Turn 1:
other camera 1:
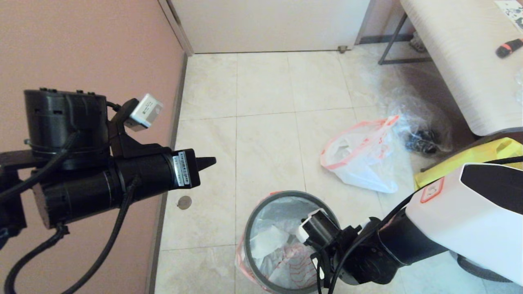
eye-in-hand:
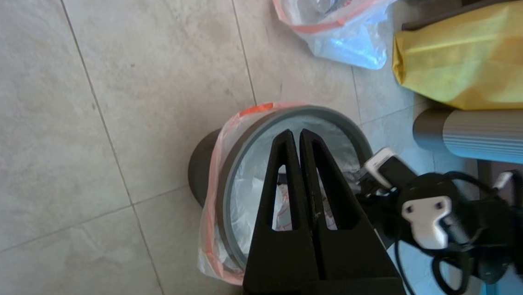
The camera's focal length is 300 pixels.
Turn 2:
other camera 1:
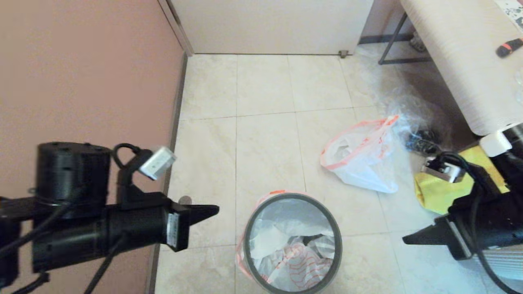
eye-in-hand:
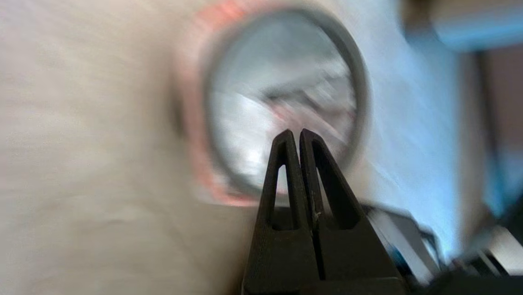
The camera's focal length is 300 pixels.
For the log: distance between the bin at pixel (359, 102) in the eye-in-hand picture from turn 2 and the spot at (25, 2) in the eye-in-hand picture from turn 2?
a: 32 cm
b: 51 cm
b
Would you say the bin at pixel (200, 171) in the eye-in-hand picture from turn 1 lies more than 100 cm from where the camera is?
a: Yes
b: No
b
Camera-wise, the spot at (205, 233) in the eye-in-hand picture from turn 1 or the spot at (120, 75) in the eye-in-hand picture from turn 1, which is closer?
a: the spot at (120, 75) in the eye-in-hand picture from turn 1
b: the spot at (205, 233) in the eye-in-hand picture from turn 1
b
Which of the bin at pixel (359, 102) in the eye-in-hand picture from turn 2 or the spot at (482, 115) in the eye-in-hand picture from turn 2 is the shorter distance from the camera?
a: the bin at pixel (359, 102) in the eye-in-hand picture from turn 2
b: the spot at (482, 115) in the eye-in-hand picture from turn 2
a
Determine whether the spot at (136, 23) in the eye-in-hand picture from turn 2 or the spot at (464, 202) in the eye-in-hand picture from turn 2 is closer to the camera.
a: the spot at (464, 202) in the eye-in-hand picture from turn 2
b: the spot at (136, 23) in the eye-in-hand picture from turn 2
b
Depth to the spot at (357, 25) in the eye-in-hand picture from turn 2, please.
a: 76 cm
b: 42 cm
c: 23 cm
a
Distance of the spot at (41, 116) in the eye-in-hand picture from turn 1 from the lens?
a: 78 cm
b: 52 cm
b
